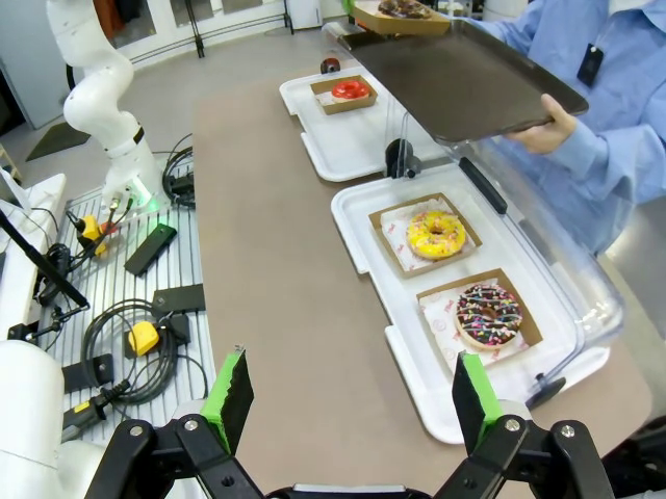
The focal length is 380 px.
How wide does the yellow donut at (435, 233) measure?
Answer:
around 3.7 inches
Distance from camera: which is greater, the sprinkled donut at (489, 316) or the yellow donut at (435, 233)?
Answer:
the yellow donut
